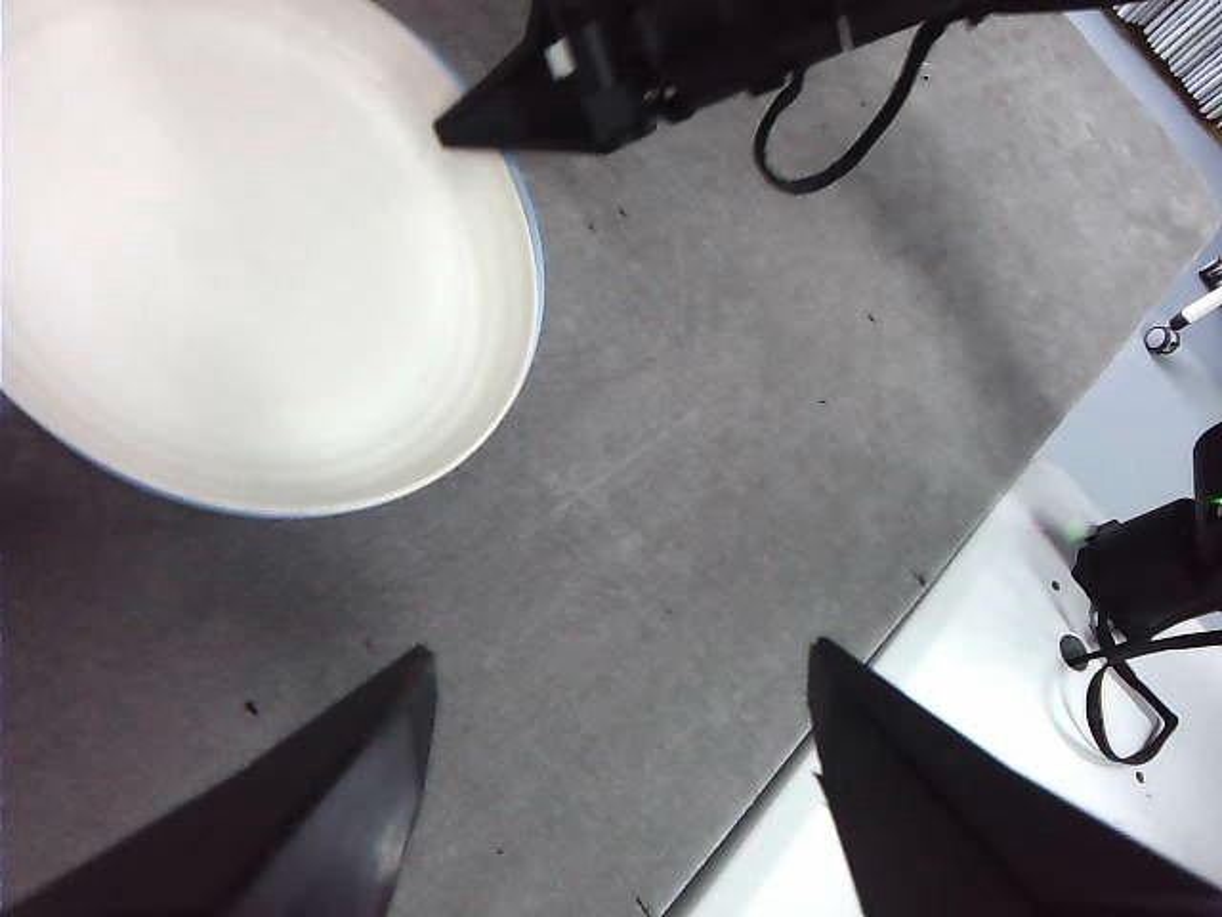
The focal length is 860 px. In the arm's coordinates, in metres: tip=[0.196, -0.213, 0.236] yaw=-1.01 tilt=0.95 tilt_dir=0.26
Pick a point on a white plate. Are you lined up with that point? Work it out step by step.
White plate: at (231, 251)
Where the gripper would land if lowered straight down: (383, 849)
Offset right in the image ≈ -0.084 m
Offset up in the image ≈ 0.164 m
Image right, in the arm's axes = (cos(yaw), sin(yaw)) = (cos(-1.01), sin(-1.01)) = (0.532, -0.847)
Image up, in the arm's axes = (-sin(yaw), cos(yaw)) = (0.847, 0.532)
Move = offset right · image right + offset up · image up = -0.084 · (0.532, -0.847) + 0.164 · (0.847, 0.532) = (0.094, 0.158) m
New position = tip + move = (0.196, -0.213) + (0.094, 0.158) = (0.290, -0.055) m
Length of the move = √(0.094² + 0.158²) = 0.184 m
Lined up (within 0.02 m)? 0.184 ≥ 0.02, so no
